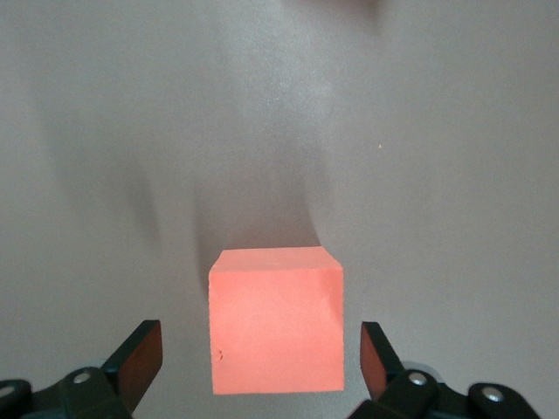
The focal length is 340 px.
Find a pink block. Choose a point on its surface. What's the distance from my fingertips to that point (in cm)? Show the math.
Where the fingertips would meet: pixel (261, 341), depth ≈ 16.4 cm
Pink block: pixel (276, 298), depth ≈ 15.4 cm
Forward = object depth - fingertip depth = 15.4 - 16.4 = -1.0 cm
Right of the fingertips ≈ 0.8 cm
Down from the fingertips ≈ -2.3 cm
Straight-line distance = sqrt(forward^2 + right^2 + down^2) = sqrt((-1.0)^2 + 0.8^2 + (-2.3)^2) = 2.6 cm
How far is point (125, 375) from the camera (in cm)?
11.8
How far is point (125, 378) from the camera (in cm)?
11.8
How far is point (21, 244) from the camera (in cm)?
20.5
